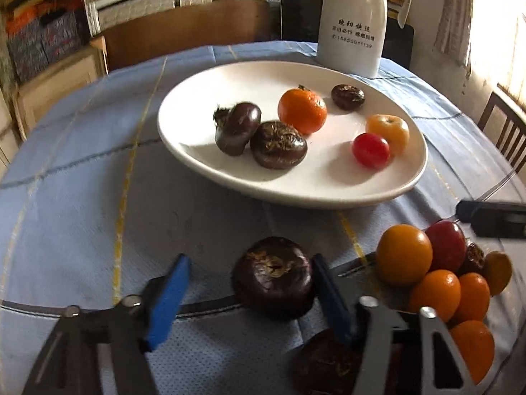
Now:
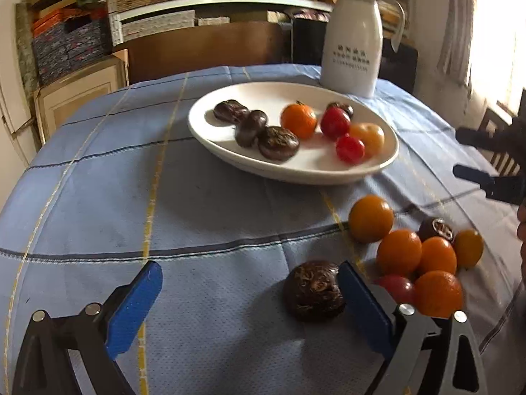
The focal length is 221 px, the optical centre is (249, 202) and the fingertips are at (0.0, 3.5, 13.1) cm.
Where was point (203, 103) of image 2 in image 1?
[177, 93]
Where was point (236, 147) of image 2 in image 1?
[221, 157]
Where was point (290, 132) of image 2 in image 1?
[293, 129]
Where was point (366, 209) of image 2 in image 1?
[400, 244]
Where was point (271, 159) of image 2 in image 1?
[271, 170]
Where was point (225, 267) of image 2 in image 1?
[218, 335]
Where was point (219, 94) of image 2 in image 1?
[198, 80]
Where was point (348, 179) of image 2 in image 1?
[379, 202]
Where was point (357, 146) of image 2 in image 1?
[381, 147]
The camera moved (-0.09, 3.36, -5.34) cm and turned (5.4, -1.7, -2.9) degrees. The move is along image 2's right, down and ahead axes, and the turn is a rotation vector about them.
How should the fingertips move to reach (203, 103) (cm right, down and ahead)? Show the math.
In image 1: (177, 93)
Lens distortion: too large to triangulate
Depth ≈ 26.4 cm
Right of the camera ≈ -6.0 cm
Down from the camera ≈ -12.9 cm
From the fingertips = (right, down, depth) - fingertips = (-6.0, -12.9, 26.4) - (0.0, 3.5, 13.1) = (-6.0, -16.4, 13.3) cm
Between the fingers? no
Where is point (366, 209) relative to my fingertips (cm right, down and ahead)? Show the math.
In image 1: (400, 244)
Lens distortion: too large to triangulate
Depth ≈ 14.4 cm
Right of the camera ≈ 8.5 cm
Down from the camera ≈ 0.5 cm
From the fingertips = (right, down, depth) - fingertips = (8.5, 0.5, 14.4) - (0.0, 3.5, 13.1) = (8.5, -3.0, 1.3) cm
Between the fingers? no
